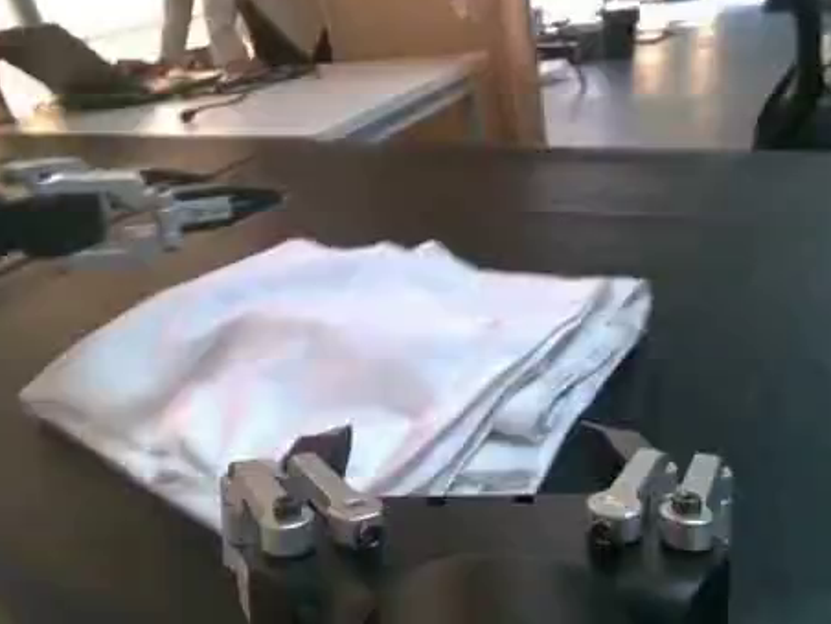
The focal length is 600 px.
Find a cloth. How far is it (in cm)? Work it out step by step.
Position in the image: (403, 345)
Endpoints: (27, 409), (634, 342)
Size in pixels = sqrt((634 - 27)^2 + (409 - 342)^2) = 611 px
Actual size: about 34.3 cm
Distance = focal length * actual size / size in pixels = 600 * 34.3 / 611 = 33.7 cm
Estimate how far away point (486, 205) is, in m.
0.540
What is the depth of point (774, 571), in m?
0.206
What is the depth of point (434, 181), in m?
0.615
